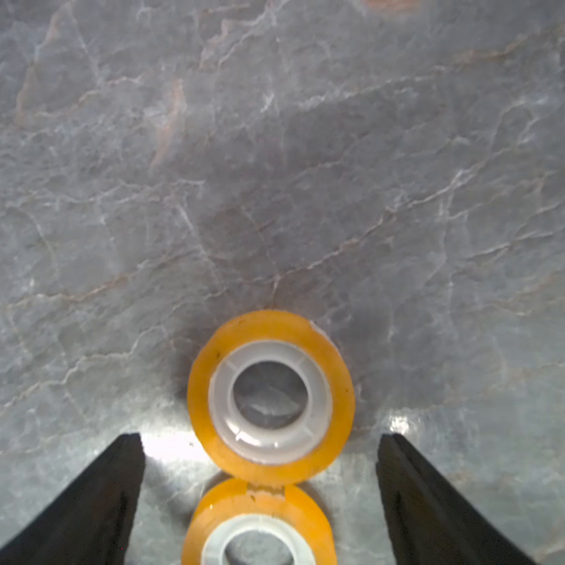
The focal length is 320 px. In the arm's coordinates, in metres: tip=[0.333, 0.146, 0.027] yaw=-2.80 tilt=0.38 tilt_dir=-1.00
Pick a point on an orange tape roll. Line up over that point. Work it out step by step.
Orange tape roll: at (275, 457)
Going straight down, the gripper lands at: (262, 425)
Offset right in the picture ≈ 0.005 m
Offset up in the picture ≈ -0.008 m
Picture right, in the arm's axes = (cos(yaw), sin(yaw)) = (cos(-2.80), sin(-2.80)) = (-0.942, -0.335)
Picture up, in the arm's axes = (-sin(yaw), cos(yaw)) = (0.335, -0.942)
Move = offset right × picture right + offset up × picture up = 0.005 × (-0.942, -0.335) + (-0.008) × (0.335, -0.942) = (-0.007, 0.006) m
Goal = tip + move = (0.333, 0.146) + (-0.007, 0.006) = (0.326, 0.152) m
Distance to move = √((-0.007)² + 0.006²) = 0.009 m
Lined up already (within 0.02 m)? 0.009 < 0.02, so yes
